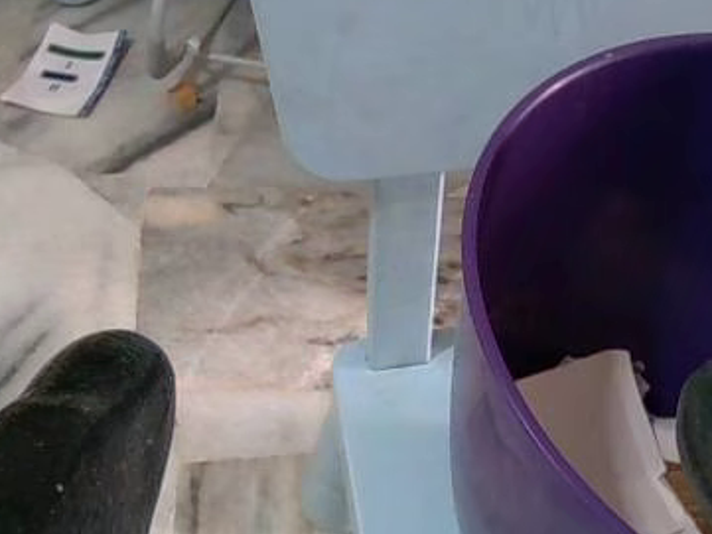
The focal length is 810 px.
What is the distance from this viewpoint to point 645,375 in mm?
526

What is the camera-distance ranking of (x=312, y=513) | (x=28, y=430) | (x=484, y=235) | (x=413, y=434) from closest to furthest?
(x=28, y=430), (x=484, y=235), (x=413, y=434), (x=312, y=513)

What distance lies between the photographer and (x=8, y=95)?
1288mm

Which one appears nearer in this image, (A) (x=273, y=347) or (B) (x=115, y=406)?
(B) (x=115, y=406)

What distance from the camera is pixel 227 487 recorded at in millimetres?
887

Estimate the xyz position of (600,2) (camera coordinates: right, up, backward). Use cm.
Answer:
(13.8, 14.9, -45.8)

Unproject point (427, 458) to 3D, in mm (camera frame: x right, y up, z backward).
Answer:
(53, -142, -588)

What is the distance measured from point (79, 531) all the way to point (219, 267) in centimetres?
102.1

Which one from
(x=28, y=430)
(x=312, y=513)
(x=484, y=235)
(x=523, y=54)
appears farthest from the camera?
(x=312, y=513)

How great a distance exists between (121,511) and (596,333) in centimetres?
46.5

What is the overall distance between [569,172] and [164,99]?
3.289ft

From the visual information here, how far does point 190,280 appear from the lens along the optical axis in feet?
3.49

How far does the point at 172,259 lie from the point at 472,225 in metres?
0.83

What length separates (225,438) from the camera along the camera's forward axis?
3.030ft

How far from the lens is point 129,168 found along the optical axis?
3.918 ft

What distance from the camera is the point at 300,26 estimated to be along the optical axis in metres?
0.43

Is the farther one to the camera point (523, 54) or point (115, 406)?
point (523, 54)

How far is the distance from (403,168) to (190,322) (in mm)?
580

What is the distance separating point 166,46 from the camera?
1.26 m

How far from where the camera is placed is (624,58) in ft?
1.18

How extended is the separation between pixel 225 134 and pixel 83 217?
0.25 m

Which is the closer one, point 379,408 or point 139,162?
point 379,408

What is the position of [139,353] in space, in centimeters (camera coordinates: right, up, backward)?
(-2.6, -1.0, -9.6)
